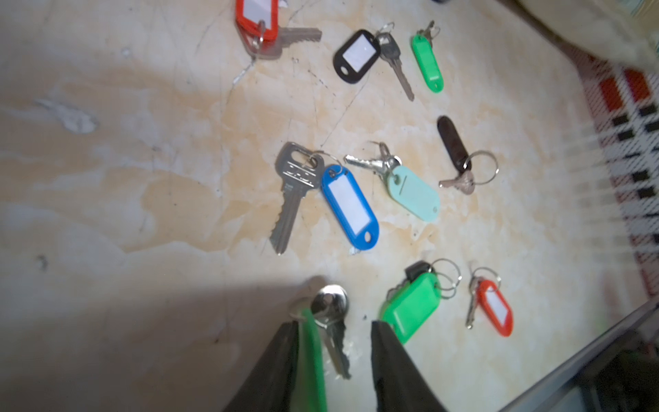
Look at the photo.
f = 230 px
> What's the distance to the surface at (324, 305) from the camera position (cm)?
approx. 11.2 cm
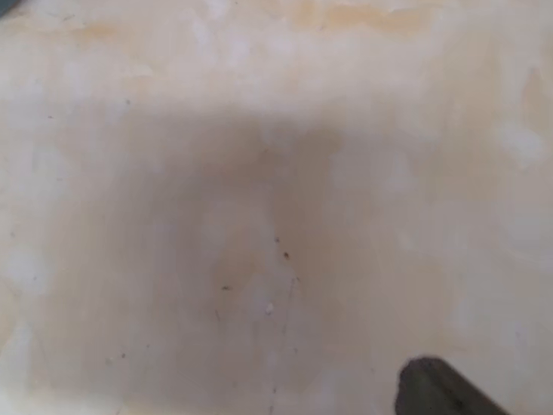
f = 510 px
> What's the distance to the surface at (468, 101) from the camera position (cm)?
approx. 20.3 cm
